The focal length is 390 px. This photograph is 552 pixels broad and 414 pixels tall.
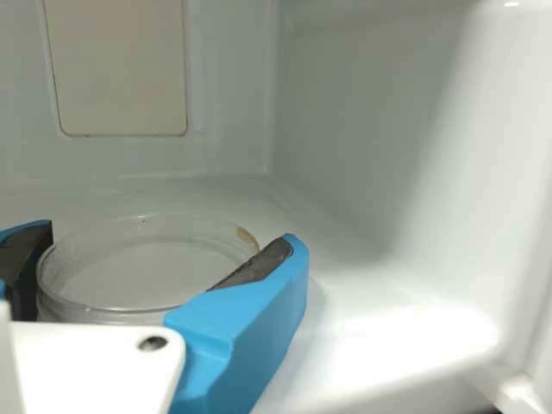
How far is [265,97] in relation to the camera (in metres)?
0.34

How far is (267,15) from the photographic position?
1.039 feet

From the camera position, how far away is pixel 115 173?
1.030 ft
